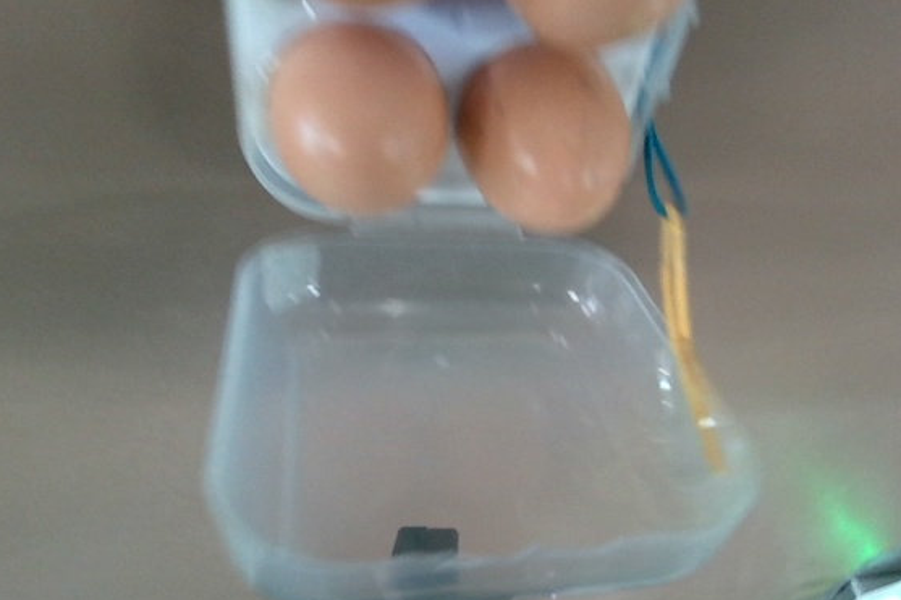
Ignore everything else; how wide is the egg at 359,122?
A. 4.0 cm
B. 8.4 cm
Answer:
A
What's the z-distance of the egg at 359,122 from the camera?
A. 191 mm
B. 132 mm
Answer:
B
